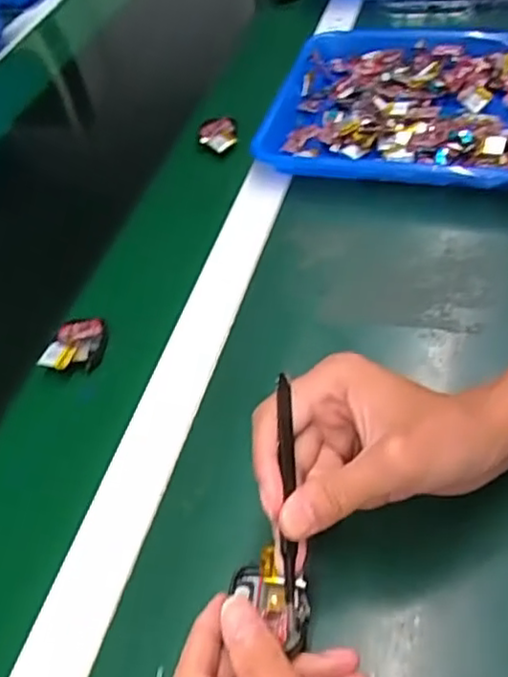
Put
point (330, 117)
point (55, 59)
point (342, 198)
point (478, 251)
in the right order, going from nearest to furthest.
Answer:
point (478, 251), point (342, 198), point (330, 117), point (55, 59)

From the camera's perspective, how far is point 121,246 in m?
0.575

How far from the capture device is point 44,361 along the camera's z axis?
48.1 cm

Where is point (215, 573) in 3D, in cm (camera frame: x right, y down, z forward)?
(-2.1, 13.0, 37.5)

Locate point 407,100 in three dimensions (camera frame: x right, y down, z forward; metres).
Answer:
(0.147, -0.229, 0.651)

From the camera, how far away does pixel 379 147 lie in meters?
0.605

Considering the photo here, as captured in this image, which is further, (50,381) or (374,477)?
(50,381)

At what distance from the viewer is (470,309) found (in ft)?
1.567

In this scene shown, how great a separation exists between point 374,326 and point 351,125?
0.230 m

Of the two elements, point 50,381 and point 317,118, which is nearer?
point 50,381

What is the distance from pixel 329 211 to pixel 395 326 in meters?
0.151

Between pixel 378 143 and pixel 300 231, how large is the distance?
0.120 meters

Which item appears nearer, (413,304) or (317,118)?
(413,304)

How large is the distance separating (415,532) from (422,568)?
0.020 m

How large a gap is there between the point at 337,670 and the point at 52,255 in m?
0.898

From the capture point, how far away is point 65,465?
18.22 inches

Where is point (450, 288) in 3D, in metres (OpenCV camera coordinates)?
(0.143, -0.036, 0.493)

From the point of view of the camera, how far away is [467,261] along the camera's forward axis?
1.654 feet

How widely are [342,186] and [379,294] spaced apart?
0.142 metres

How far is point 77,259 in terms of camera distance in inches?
43.59

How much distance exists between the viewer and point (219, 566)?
1.238 ft

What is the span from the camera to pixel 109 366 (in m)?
0.492

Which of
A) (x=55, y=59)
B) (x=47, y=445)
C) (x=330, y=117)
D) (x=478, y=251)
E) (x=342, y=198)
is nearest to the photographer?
(x=47, y=445)
